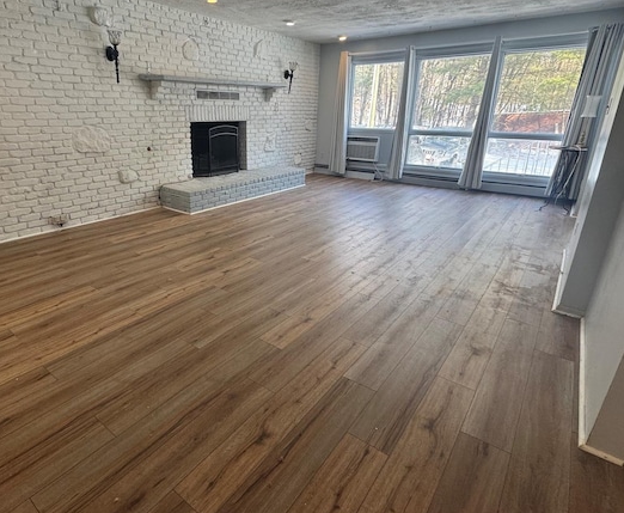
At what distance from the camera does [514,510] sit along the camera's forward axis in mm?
1281

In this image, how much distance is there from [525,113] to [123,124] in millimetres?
5698

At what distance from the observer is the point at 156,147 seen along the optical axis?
4.52m

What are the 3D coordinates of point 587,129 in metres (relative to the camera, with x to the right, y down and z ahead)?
(3.76, -1.74, 5.00)

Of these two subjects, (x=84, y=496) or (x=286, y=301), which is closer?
(x=84, y=496)

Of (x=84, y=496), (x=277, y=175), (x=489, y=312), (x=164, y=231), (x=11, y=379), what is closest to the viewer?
(x=84, y=496)

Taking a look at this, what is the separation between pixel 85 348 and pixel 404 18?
17.3 ft

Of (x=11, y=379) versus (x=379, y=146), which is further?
(x=379, y=146)

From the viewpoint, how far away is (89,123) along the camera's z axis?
3.80 m

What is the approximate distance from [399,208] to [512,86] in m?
2.71

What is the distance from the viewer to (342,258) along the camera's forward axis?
3.34m

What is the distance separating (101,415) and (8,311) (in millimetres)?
1341

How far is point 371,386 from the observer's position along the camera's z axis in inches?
71.4

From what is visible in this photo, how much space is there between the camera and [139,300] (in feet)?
8.18

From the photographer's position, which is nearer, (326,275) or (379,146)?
(326,275)

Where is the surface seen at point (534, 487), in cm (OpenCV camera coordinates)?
(81, 83, 136)

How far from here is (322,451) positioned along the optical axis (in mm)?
1463

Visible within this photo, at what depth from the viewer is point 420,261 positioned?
3333mm

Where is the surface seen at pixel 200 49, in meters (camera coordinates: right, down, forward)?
(-1.52, -2.80, 4.73)

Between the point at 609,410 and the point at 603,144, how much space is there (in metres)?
1.94

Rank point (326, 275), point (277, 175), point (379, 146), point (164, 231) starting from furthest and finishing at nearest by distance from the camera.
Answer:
point (379, 146) > point (277, 175) > point (164, 231) > point (326, 275)

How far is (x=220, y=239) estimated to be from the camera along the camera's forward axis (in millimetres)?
3712

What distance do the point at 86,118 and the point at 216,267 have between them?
7.76ft
